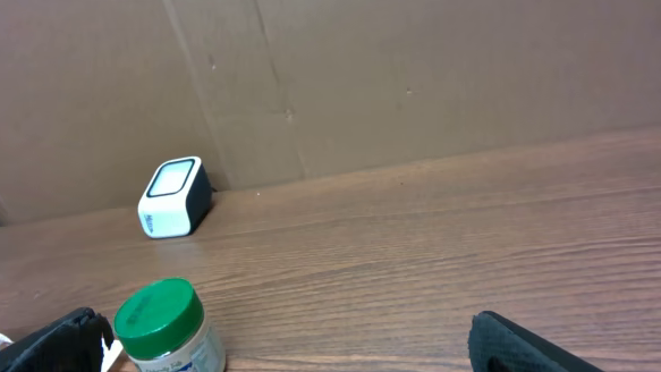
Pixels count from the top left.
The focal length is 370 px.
For the jaws to reach the green-lidded jar, they need to travel 9.5 cm left, 13.2 cm down and 12.8 cm forward.
